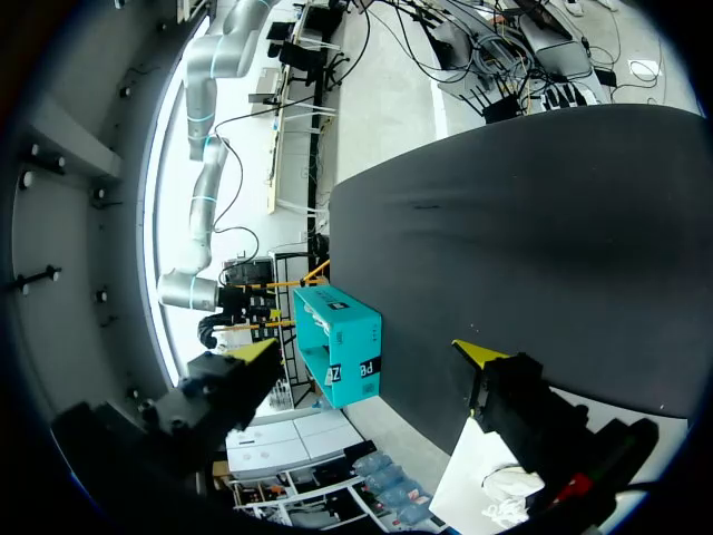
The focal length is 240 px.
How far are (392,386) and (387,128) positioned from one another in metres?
1.916

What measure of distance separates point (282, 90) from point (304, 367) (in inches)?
167.88

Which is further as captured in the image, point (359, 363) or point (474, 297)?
point (359, 363)

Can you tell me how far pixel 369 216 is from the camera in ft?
2.184

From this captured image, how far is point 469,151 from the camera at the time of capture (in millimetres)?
349

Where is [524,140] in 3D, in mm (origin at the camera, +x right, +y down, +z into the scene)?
(243, -181, 254)

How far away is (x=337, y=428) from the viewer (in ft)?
8.869

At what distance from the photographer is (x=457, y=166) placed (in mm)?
378

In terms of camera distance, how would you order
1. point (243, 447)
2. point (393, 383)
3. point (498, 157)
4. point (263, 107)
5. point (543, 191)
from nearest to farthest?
point (543, 191) → point (498, 157) → point (393, 383) → point (243, 447) → point (263, 107)

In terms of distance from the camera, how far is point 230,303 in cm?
60.0

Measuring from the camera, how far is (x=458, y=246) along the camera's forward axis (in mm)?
397

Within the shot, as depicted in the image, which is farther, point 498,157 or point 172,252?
point 172,252

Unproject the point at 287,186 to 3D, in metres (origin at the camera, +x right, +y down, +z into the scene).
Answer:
(-1.072, -1.095, 3.173)

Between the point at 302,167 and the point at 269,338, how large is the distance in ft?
8.154

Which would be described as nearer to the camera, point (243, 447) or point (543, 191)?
point (543, 191)

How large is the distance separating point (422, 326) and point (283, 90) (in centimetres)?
325.3

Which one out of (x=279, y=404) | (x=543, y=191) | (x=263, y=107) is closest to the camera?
(x=543, y=191)

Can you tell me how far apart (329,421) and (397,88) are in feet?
13.412

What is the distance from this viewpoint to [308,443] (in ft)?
7.808

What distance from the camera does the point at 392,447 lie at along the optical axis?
1939 mm

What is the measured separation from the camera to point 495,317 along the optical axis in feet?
1.088

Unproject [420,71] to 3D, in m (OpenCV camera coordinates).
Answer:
(0.452, -1.463, 1.324)

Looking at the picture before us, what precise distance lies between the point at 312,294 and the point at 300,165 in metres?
2.963
